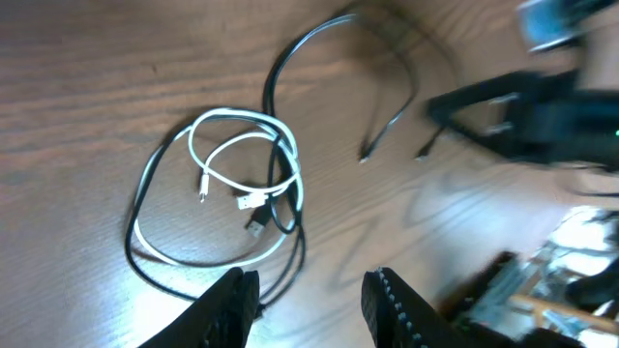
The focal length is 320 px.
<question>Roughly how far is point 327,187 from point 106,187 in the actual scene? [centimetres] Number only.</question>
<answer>21.8</answer>
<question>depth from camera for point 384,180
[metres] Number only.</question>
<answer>0.417</answer>
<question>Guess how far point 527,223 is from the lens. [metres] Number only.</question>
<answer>0.627</answer>
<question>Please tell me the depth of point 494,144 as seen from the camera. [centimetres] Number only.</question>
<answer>22.5</answer>
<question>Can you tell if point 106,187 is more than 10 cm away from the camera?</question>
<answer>Yep.</answer>
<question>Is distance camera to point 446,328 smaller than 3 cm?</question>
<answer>Nope.</answer>
